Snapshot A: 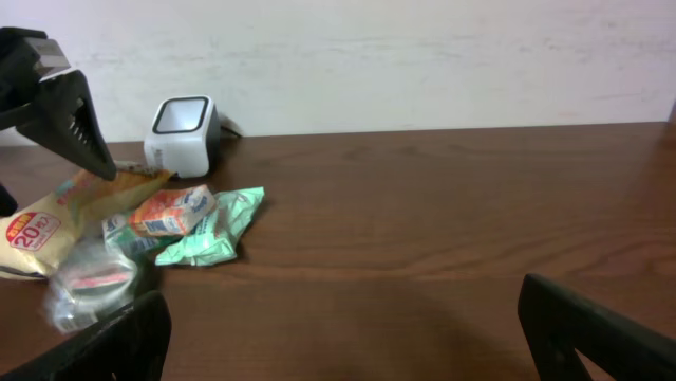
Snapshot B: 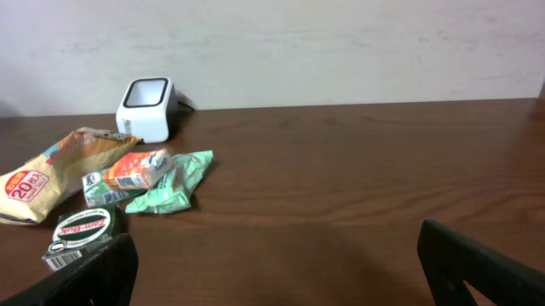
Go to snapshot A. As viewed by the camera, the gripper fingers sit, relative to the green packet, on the right.
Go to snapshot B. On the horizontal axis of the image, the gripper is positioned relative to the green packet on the right.
